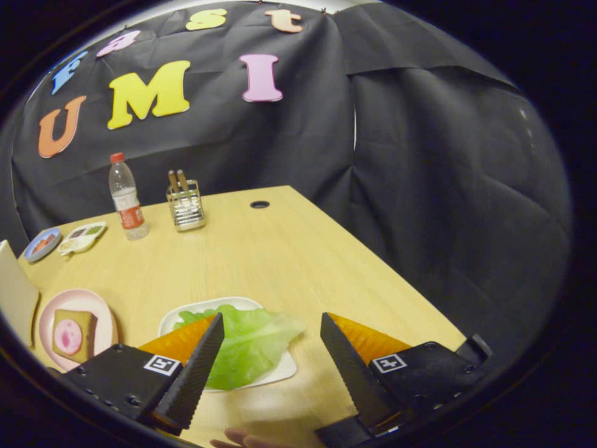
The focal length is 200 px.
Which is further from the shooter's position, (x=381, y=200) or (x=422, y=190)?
(x=381, y=200)

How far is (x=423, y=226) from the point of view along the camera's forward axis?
61.4 centimetres

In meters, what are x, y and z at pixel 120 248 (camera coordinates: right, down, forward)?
(-0.404, 0.063, 0.320)

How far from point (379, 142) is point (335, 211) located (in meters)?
0.43

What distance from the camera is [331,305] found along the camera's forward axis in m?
0.24

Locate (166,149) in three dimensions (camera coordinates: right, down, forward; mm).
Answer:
(-484, -329, 583)

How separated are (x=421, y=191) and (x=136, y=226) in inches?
33.38

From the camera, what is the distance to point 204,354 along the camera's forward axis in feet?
0.27

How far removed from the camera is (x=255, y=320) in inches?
7.67

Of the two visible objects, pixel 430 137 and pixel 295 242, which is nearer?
pixel 295 242

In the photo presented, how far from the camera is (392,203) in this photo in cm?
72.0

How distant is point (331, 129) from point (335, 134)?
0.03m

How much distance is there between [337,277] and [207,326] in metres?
0.23

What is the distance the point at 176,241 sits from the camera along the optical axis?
37.1cm

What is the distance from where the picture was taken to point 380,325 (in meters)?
0.20

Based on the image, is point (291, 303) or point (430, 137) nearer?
point (291, 303)

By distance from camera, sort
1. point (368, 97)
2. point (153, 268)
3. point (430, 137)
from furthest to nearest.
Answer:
point (368, 97) → point (430, 137) → point (153, 268)

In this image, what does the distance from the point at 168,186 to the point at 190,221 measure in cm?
38.1

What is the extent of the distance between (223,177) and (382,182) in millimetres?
635

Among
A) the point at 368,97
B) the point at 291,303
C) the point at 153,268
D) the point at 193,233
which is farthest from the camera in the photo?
the point at 368,97

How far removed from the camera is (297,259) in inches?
13.34

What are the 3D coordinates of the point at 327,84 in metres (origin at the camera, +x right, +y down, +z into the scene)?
(0.153, -0.720, 0.678)

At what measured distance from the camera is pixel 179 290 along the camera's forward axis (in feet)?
0.80
